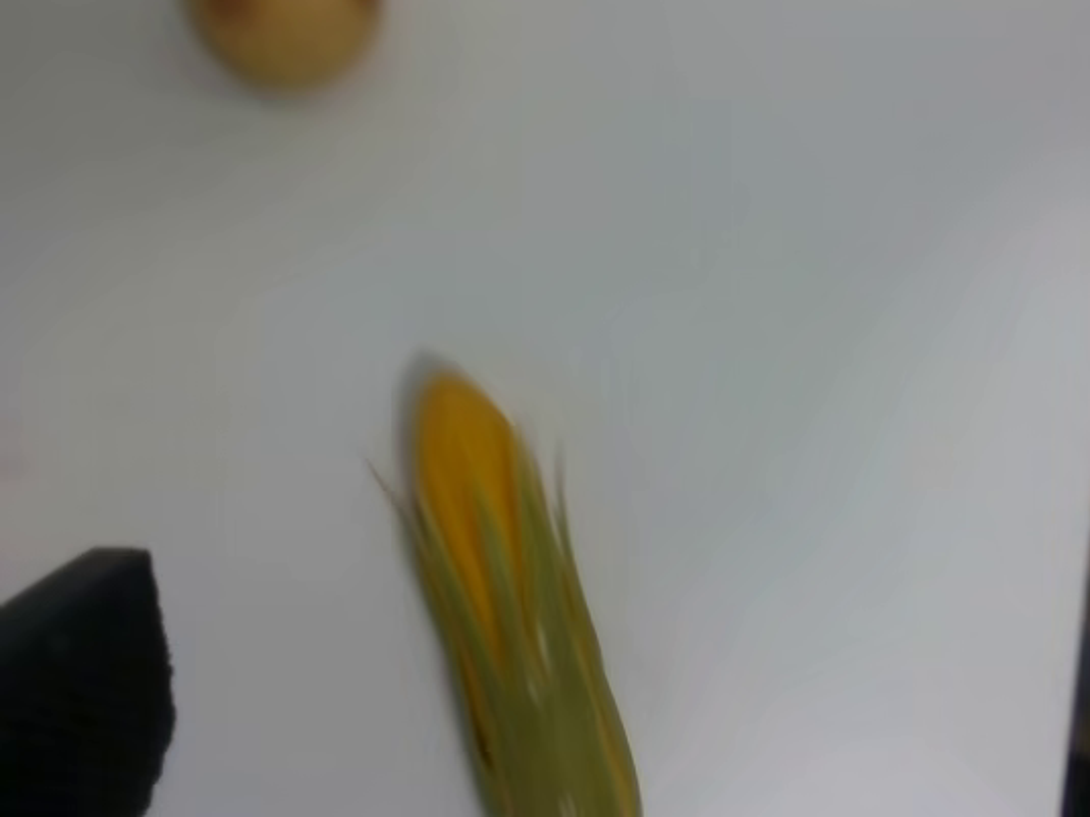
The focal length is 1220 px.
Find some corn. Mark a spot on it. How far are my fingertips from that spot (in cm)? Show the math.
Where the fingertips would meet: at (694, 651), depth ~ 12.0 cm
Corn: at (510, 612), depth ~ 39.0 cm
Forward = object depth - fingertip depth = 39.0 - 12.0 = 27.0 cm
Right of the fingertips ~ -4.8 cm
Down from the fingertips ~ 5.7 cm
Distance = sqrt(forward**2 + right**2 + down**2) = sqrt(27.0**2 + (-4.8)**2 + 5.7**2) = 28.0 cm
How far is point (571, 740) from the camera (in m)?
0.39
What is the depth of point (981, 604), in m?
0.46
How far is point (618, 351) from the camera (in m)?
0.44
